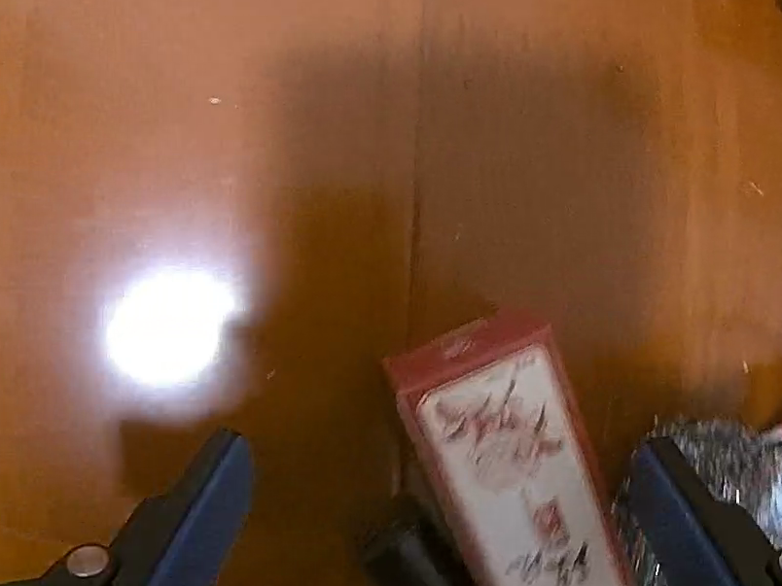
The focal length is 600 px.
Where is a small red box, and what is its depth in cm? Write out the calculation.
Location: (547, 571)
Opposite edges: (444, 515), (592, 451)
Span in the image = √((592 - 444)² + (515 - 451)²) = 161 px
Real span ≈ 2.8 cm
Depth = focal length × real span / span in the image = 600 × 2.8 / 161 = 10.4 cm
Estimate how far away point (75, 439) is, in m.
0.113
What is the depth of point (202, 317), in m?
0.118
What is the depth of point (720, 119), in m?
0.139
